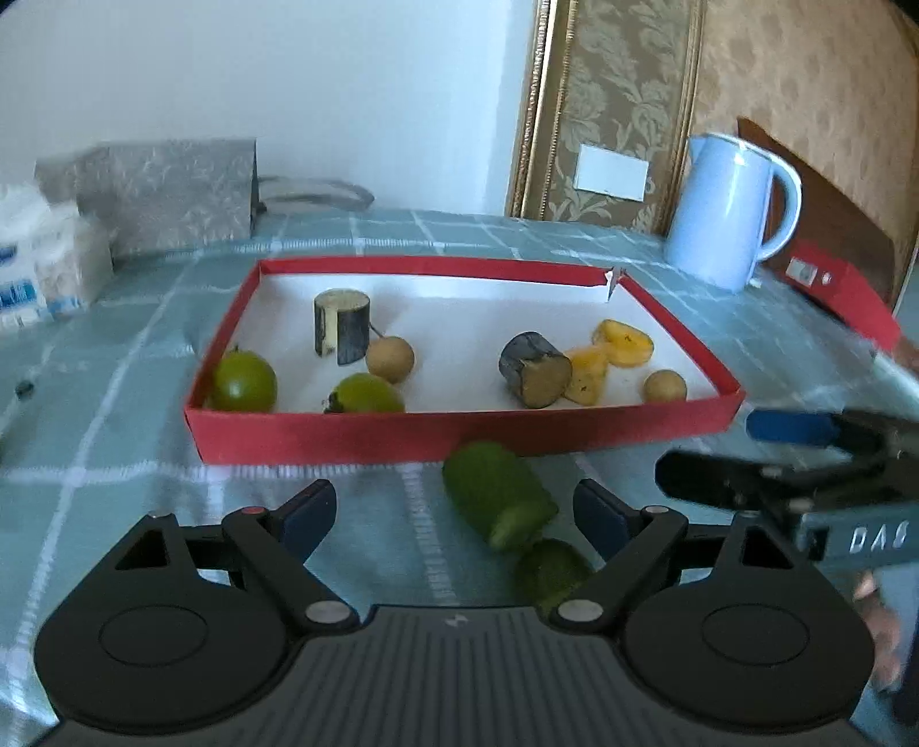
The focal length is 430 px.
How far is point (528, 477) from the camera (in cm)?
16.1
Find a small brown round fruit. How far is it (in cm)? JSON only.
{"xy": [390, 356], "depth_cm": 23.5}
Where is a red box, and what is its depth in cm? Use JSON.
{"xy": [224, 436], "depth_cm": 16.8}
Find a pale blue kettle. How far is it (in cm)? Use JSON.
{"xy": [719, 221], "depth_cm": 52.1}
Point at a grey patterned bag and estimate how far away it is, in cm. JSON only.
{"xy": [177, 193], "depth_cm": 36.4}
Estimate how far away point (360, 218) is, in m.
0.543
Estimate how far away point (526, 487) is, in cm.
15.4
